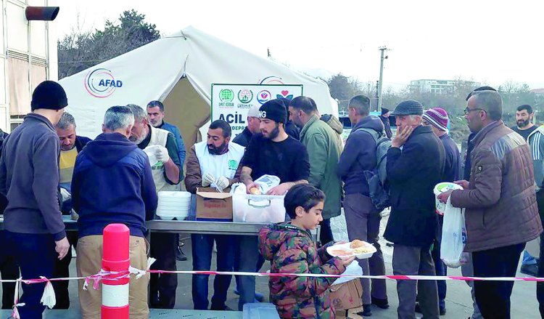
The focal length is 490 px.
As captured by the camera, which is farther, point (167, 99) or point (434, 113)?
point (167, 99)

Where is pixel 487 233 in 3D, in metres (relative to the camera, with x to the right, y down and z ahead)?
(1.68, 0.58, 3.79)

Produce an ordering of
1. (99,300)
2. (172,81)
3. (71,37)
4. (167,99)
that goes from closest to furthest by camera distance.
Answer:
(99,300), (172,81), (167,99), (71,37)

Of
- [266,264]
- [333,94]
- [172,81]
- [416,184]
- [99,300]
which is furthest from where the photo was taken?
[333,94]

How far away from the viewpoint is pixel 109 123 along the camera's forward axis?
349cm

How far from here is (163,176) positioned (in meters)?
4.94

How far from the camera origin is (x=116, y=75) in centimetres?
794

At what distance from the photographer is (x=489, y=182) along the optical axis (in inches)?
145

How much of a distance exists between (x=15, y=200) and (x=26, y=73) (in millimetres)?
8687

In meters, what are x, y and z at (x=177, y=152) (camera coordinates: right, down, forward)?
(-1.00, -0.08, 5.15)

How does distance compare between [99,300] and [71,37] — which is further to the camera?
[71,37]

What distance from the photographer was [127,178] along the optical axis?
3.32 metres

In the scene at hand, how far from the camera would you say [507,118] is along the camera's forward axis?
35.4 meters

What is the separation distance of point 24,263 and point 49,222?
0.41 meters

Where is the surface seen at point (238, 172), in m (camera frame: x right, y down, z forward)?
(-0.32, 0.13, 4.74)

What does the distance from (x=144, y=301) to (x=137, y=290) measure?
0.42 ft

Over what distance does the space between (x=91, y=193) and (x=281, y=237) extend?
4.36 feet

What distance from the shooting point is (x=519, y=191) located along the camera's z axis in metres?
3.76

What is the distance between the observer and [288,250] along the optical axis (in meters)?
3.15

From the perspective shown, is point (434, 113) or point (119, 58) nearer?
point (434, 113)

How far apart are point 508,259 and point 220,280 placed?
8.41 ft

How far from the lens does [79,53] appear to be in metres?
32.1

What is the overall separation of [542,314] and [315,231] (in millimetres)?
2032
